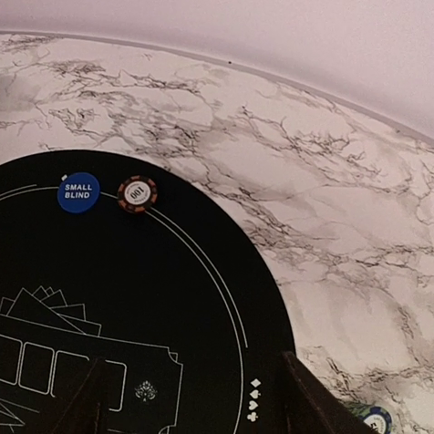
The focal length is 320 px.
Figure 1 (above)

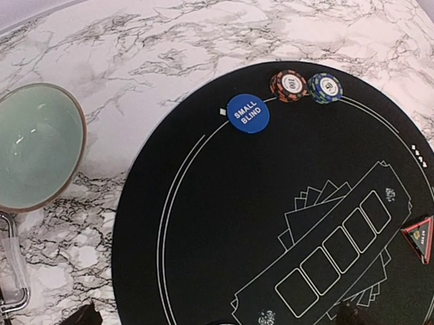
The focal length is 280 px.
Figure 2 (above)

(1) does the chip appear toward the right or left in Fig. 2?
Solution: Right.
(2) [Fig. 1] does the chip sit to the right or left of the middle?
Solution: Left.
